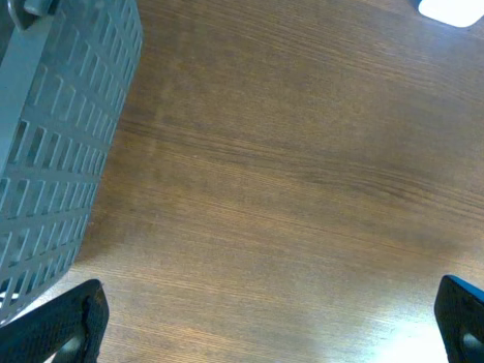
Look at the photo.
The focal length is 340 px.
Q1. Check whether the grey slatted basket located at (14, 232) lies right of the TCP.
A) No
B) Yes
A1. A

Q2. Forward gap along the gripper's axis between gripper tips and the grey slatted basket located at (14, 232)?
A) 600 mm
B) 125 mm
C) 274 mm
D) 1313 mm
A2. B

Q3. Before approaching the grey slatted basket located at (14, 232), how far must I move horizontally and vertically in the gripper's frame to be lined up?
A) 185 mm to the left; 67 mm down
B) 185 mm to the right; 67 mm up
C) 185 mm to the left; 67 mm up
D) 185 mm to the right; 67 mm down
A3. A

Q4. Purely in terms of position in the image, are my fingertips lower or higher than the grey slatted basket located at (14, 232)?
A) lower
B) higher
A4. A

